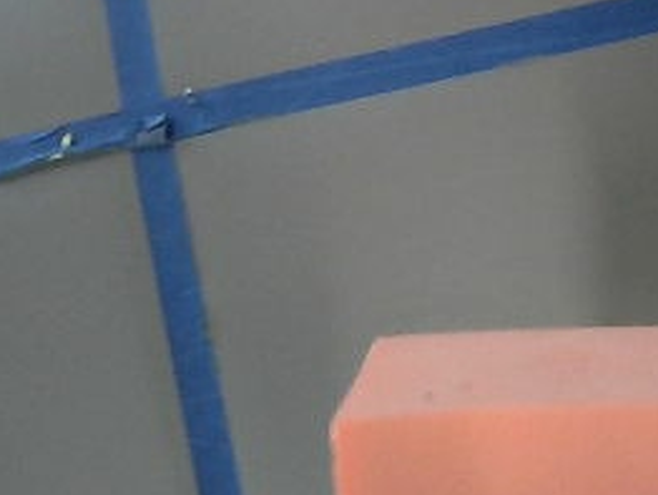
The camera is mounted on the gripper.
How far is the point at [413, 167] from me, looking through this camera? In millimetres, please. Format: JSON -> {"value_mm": 266}
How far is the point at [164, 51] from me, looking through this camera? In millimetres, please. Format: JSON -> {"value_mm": 279}
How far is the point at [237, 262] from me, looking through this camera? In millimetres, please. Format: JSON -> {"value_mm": 276}
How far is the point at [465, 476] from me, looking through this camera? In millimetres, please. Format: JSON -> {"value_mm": 125}
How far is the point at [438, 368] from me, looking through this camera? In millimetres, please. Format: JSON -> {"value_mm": 151}
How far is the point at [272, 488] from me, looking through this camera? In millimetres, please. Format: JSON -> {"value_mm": 275}
